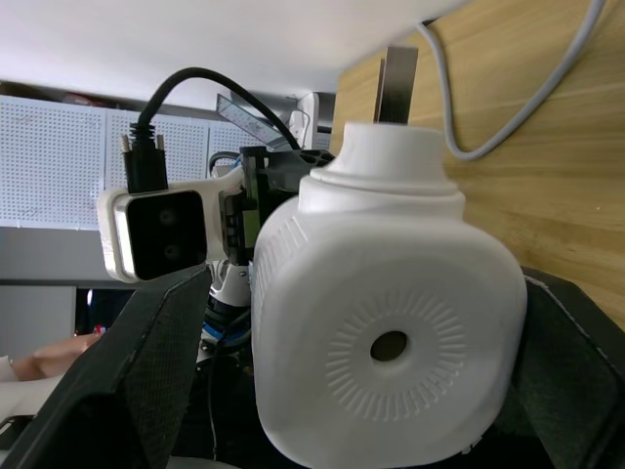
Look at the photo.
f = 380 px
Along the viewing direction, how far away is point column 474, row 312? Report lengths in mm.
approx. 77 mm
What is the distance between the camera and point column 403, row 122? Report lengths in mm.
approx. 86 mm
Please report the distance between the lens and point column 311, row 278. Report lengths in mm.
approx. 71 mm
Which is further into the scene, point column 345, row 320 or point column 516, row 133?
point column 516, row 133
So how far away from us is point column 428, row 42 in this picture? Report lengths in mm.
approx. 390 mm
In this photo, does point column 431, row 369 lie less than 140 mm from the point the shot was taken from? (yes/no)
yes
